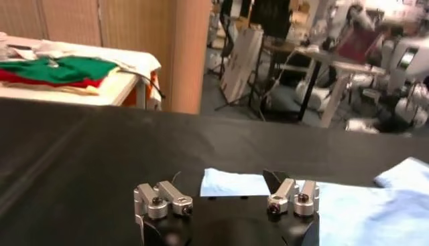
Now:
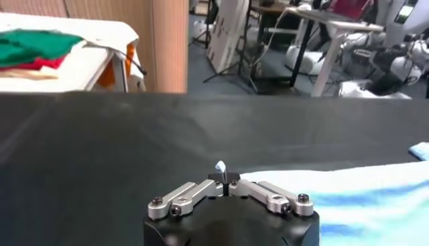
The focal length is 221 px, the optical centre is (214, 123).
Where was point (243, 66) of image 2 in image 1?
[253, 98]
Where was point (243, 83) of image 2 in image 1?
[252, 113]
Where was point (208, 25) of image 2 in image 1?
[223, 59]
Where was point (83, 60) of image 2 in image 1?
[116, 82]
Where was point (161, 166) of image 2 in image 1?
[175, 166]
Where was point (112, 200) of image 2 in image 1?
[137, 185]
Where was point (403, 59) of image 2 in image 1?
[405, 102]
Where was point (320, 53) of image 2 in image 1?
[327, 91]
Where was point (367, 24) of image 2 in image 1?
[370, 68]
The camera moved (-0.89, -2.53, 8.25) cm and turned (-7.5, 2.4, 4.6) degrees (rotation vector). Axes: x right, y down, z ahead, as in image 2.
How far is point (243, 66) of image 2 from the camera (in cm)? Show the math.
In image 1: (253, 98)
Lens distortion: small
With the camera's turn undone = (253, 98) rotated by (7.5, -2.4, -4.6) degrees = (241, 66)
Disparity in x = 241 - 243 = -2 px, too small to triangulate
Depth by eye ≈ 226.4 cm
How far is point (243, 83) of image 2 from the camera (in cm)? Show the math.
In image 1: (252, 113)
Lens distortion: small
With the camera's turn undone = (252, 113) rotated by (7.5, -2.4, -4.6) degrees = (241, 81)
Disparity in x = 241 - 243 = -2 px, too small to triangulate
Depth by eye ≈ 235.9 cm
